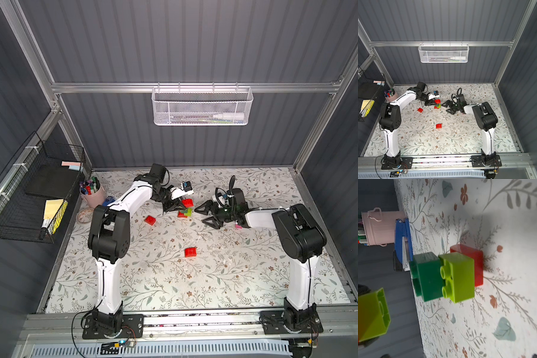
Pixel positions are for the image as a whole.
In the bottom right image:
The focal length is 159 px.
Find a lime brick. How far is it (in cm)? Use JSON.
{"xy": [369, 315], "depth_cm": 11.7}
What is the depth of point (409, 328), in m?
0.687
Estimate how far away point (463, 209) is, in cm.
16.1
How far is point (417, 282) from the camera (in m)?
0.139
